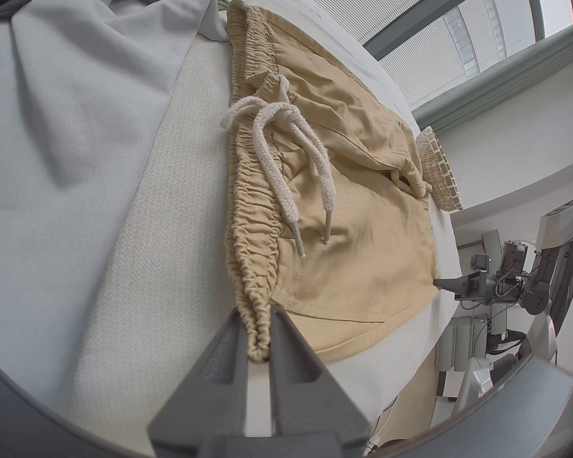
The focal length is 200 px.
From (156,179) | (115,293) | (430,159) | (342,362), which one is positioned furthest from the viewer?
(430,159)

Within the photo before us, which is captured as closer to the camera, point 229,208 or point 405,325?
point 229,208

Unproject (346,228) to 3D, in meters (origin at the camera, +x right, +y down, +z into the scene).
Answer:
(0.045, 0.000, 0.147)

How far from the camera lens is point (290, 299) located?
110 millimetres

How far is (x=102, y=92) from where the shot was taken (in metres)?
0.057

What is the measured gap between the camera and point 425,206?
36.5 centimetres

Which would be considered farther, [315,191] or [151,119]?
[315,191]

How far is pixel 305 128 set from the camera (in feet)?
0.392

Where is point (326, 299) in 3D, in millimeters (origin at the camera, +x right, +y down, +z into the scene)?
(28, 48, 135)

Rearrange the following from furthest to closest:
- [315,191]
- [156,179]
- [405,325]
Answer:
[405,325] → [315,191] → [156,179]

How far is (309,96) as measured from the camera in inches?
6.02

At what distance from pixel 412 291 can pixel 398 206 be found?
0.410 feet

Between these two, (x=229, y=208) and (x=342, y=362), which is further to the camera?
(x=342, y=362)

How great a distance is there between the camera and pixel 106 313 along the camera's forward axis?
0.203 ft

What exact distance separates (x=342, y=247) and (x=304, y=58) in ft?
0.609

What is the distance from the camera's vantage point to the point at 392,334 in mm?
215

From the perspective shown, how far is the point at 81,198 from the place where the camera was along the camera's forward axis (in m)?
0.055

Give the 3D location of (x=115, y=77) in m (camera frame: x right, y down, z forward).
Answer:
(-0.090, -0.081, 0.063)

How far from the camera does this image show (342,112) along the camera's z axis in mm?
186

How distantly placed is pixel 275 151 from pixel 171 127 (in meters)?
0.067

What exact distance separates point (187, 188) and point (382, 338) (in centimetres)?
23.1

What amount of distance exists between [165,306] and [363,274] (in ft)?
0.514

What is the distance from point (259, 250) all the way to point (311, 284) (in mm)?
48
